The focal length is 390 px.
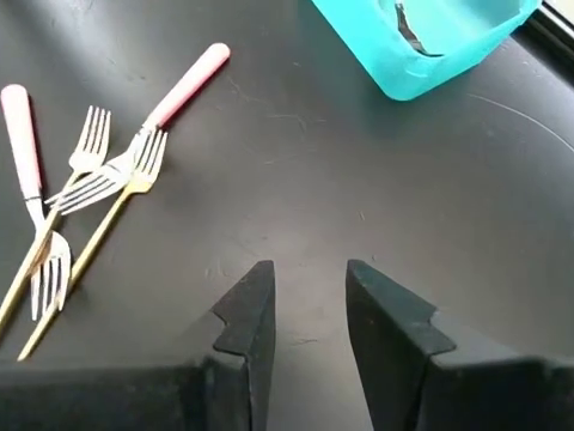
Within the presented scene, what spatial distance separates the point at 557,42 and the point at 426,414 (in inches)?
17.51

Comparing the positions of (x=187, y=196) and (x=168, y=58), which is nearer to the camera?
(x=187, y=196)

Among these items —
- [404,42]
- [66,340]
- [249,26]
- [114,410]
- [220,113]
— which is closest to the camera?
[114,410]

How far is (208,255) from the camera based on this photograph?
0.28 metres

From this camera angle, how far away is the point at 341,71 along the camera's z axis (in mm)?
346

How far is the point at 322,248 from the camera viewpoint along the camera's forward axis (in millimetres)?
290

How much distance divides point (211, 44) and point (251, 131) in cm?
9.5

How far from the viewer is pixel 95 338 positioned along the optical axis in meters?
0.25

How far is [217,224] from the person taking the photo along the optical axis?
0.29 meters

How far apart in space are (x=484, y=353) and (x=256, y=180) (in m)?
0.25

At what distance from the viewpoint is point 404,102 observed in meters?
0.34

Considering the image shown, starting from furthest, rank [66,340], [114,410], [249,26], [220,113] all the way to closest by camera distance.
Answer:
1. [249,26]
2. [220,113]
3. [66,340]
4. [114,410]

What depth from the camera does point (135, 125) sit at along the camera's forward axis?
309 millimetres

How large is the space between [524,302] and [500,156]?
0.401 ft

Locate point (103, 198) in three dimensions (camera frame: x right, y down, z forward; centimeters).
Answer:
(-13.8, -1.3, 28.6)

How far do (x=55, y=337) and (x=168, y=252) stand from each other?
9.1cm

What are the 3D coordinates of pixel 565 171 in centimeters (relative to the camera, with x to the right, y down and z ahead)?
(23.6, -3.7, 33.2)

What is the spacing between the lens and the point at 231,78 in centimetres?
33.3

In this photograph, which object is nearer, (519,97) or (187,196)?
(187,196)

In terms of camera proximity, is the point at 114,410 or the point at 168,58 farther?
the point at 168,58

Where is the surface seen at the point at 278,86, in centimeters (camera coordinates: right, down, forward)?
(-0.8, -11.1, 33.4)

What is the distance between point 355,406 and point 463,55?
0.880 feet

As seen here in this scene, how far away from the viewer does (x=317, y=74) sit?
1.124 feet
